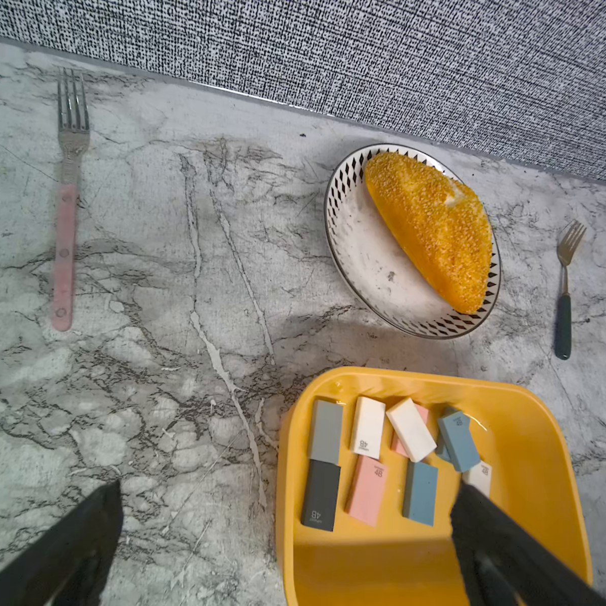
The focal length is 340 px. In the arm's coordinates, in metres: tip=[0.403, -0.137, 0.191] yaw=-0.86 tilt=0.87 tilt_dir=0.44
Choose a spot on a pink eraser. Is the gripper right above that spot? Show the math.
Pink eraser: at (371, 472)
Where the gripper would land: (206, 465)
Error right in the picture ≈ 0.129 m
Error up in the picture ≈ -0.005 m
Picture right, in the arm's axes = (cos(yaw), sin(yaw)) = (cos(-0.86), sin(-0.86)) = (0.652, -0.758)
Picture up, in the arm's axes = (-sin(yaw), cos(yaw)) = (0.758, 0.652)
Move = error right × picture right + error up × picture up = 0.129 × (0.652, -0.758) + (-0.005) × (0.758, 0.652) = (0.080, -0.101) m
New position = tip + move = (0.403, -0.137) + (0.080, -0.101) = (0.483, -0.238) m
Distance to move = √(0.080² + (-0.101)²) = 0.129 m
Lined up (within 0.02 m)? 0.129 ≥ 0.02, so no
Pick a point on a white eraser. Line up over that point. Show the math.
White eraser: at (408, 423)
Where the gripper would land: (206, 465)
Error right in the picture ≈ 0.161 m
Error up in the picture ≈ 0.029 m
Picture right, in the arm's axes = (cos(yaw), sin(yaw)) = (cos(-0.86), sin(-0.86)) = (0.652, -0.758)
Picture up, in the arm's axes = (-sin(yaw), cos(yaw)) = (0.758, 0.652)
Move = error right × picture right + error up × picture up = 0.161 × (0.652, -0.758) + 0.029 × (0.758, 0.652) = (0.127, -0.103) m
New position = tip + move = (0.403, -0.137) + (0.127, -0.103) = (0.530, -0.240) m
Distance to move = √(0.127² + (-0.103)²) = 0.164 m
Already lined up (within 0.02 m)? 0.164 ≥ 0.02, so no
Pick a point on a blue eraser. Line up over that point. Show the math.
Blue eraser: at (421, 474)
Where the gripper would land: (206, 465)
Error right in the picture ≈ 0.178 m
Error up in the picture ≈ -0.008 m
Picture right, in the arm's axes = (cos(yaw), sin(yaw)) = (cos(-0.86), sin(-0.86)) = (0.652, -0.758)
Picture up, in the arm's axes = (-sin(yaw), cos(yaw)) = (0.758, 0.652)
Move = error right × picture right + error up × picture up = 0.178 × (0.652, -0.758) + (-0.008) × (0.758, 0.652) = (0.110, -0.140) m
New position = tip + move = (0.403, -0.137) + (0.110, -0.140) = (0.513, -0.277) m
Distance to move = √(0.110² + (-0.140)²) = 0.178 m
Already lined up (within 0.02 m)? 0.178 ≥ 0.02, so no
